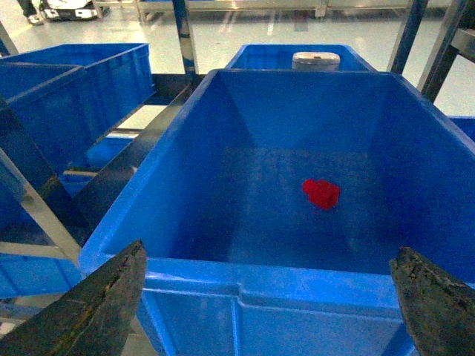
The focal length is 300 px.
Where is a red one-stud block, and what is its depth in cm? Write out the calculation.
Position in the image: (323, 193)
Endpoints: (302, 184), (337, 200)
Apparent span = √((337 − 302)² + (200 − 184)²) = 38 px
Actual span ≈ 6.3 cm
Depth = focal length × actual span ÷ apparent span = 300 × 6.3 ÷ 38 = 49.7 cm
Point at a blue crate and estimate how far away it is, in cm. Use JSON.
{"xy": [257, 272], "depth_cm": 18.9}
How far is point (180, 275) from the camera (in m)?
0.189
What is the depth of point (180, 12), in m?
0.877
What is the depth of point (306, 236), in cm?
45.3
